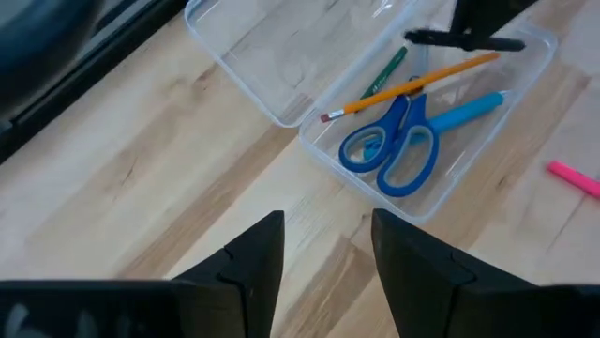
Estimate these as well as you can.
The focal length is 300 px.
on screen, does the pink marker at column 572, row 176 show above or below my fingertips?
above
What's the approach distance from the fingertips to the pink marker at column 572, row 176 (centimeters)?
13.2 centimeters
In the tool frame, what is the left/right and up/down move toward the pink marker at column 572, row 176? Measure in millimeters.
209 millimeters to the right / 32 millimeters down
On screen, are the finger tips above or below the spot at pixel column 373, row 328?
above
